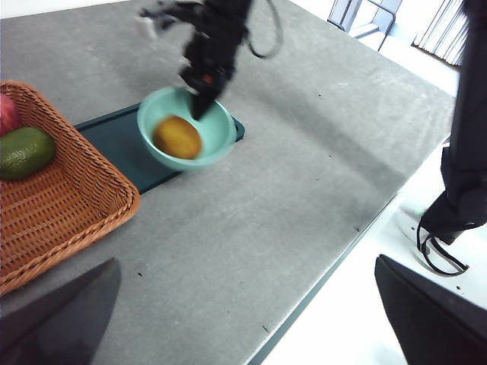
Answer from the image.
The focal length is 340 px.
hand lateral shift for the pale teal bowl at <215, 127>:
54 mm left
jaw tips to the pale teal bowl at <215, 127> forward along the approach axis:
434 mm
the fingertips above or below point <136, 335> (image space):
above
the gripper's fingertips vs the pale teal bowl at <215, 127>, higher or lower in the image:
lower
